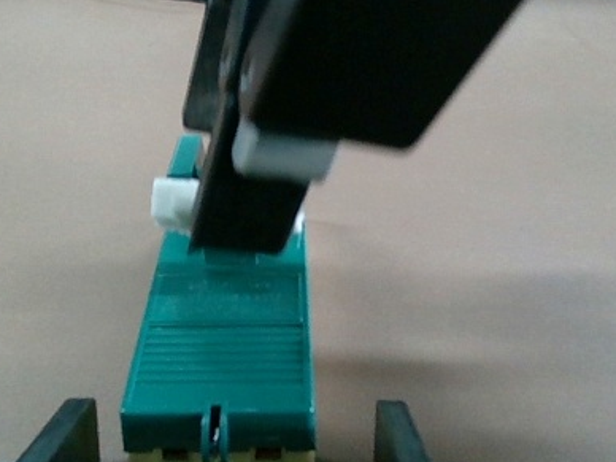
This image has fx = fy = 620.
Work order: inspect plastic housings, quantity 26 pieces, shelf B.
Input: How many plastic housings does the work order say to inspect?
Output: 26 pieces
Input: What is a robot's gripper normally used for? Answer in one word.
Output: grasping
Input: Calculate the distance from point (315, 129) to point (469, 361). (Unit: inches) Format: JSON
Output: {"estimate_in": 4.3}
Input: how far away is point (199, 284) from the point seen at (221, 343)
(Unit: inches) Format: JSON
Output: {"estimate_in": 0.9}
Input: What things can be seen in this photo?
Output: a teal plastic device, a black object with a grey part, gripper tips, a plain surface
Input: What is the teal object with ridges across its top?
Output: a ridged plastic device, possibly a stapler or connector
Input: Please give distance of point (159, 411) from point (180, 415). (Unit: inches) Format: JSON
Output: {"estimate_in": 0.2}
